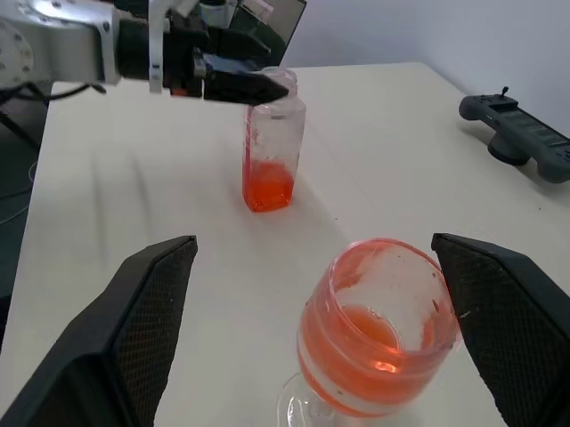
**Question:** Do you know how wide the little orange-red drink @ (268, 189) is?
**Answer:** 6 centimetres

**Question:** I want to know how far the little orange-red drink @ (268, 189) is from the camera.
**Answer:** 39 centimetres

